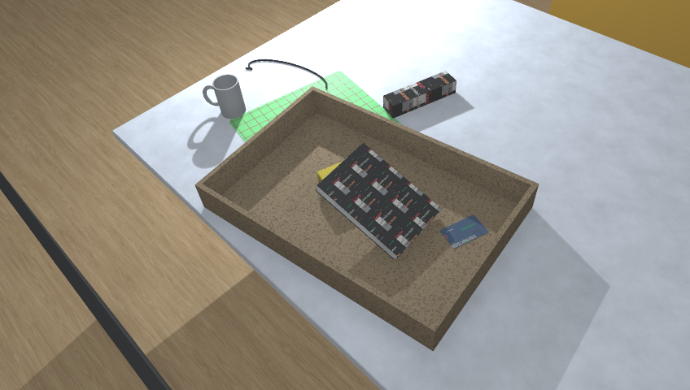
In the depth comparison of the spot at (213, 244) and the mug at (227, 97), the closer one is the mug at (227, 97).
In this photo, of the spot at (425, 81) and the spot at (274, 238), the one closer to the camera is the spot at (274, 238).
The vector from the spot at (274, 238) to the mug at (227, 97) has a length of 0.47 meters.
From the camera's viewpoint, the farther of the spot at (387, 121) and the spot at (353, 47) is the spot at (353, 47).
The book at (378, 201) is at a depth of 1.14 meters.
The depth of the card at (464, 231) is 1.14 meters.
Seen from the camera, the spot at (438, 194) lies at a depth of 1.22 meters.
